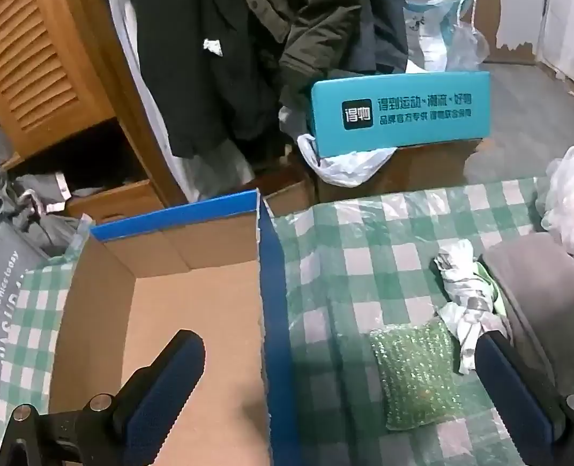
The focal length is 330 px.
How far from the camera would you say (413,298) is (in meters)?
0.33

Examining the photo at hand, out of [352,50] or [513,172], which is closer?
[352,50]

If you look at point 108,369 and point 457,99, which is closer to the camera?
point 108,369

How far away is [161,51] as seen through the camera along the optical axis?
1.598ft

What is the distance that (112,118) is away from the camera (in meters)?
0.66

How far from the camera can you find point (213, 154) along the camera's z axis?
80.6 cm

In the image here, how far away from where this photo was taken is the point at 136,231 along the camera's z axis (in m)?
0.35

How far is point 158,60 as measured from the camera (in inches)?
19.63

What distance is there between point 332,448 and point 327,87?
1.636 feet

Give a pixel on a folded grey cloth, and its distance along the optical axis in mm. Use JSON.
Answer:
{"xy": [543, 299], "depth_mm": 246}

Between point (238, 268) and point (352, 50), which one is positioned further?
point (352, 50)

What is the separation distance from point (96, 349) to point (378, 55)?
0.62 m

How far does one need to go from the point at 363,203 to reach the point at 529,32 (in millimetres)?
1778

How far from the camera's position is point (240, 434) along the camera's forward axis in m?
0.28

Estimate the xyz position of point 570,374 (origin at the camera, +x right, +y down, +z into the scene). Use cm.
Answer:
(23.6, 12.3, 18.2)

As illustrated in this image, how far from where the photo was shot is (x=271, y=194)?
76.3 cm

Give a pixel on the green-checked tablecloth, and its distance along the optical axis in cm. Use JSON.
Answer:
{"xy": [366, 230], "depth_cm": 38.2}

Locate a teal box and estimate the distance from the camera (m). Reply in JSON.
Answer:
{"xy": [399, 112], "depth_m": 0.516}

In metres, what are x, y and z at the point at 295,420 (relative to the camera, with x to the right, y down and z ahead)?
(0.002, 0.169, 0.264)

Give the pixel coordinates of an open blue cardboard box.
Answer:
(270,305)

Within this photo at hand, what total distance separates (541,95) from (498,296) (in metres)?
1.49
